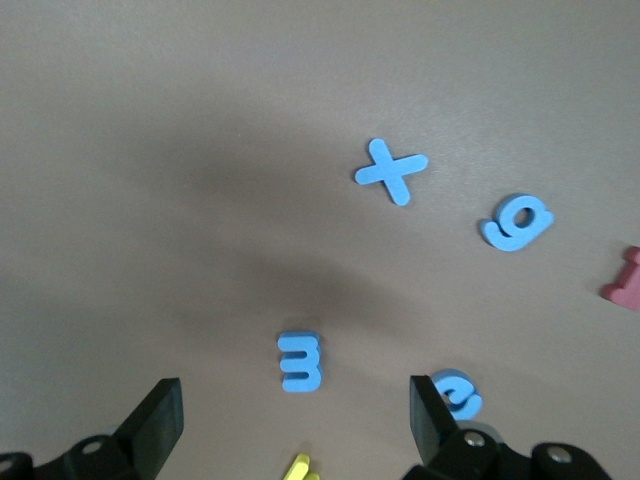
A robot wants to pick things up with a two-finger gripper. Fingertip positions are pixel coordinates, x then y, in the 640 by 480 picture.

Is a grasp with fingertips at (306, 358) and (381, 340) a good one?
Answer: No

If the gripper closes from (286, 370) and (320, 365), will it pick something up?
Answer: No

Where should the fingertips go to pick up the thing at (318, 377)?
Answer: [[263, 359], [339, 358]]

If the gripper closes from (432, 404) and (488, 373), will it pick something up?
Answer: Yes

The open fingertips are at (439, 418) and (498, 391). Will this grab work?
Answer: Yes

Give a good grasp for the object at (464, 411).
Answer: [[431, 403], [489, 375]]

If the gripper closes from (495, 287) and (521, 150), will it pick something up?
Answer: Yes

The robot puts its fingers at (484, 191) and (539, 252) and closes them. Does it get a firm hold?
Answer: Yes

